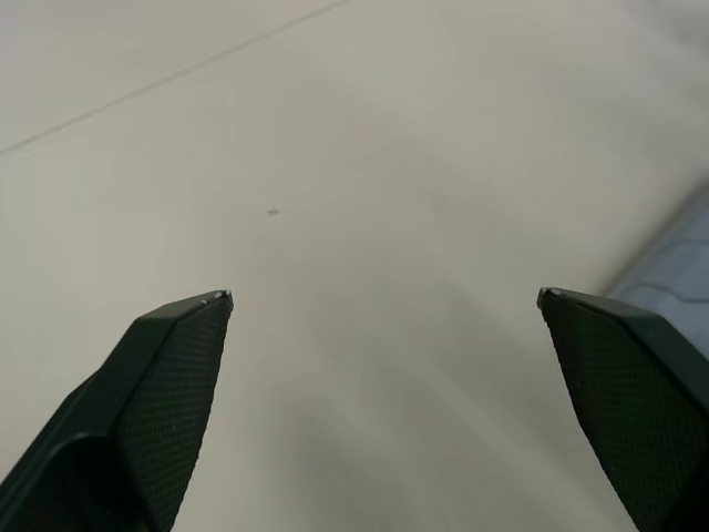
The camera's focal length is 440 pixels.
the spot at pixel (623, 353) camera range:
7.1 cm
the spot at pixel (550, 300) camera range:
10.0 cm
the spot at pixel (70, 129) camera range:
24.9 cm
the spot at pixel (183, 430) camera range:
7.4 cm
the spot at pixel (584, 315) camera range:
8.4 cm
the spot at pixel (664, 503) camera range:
6.4 cm
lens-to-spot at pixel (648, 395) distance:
6.5 cm
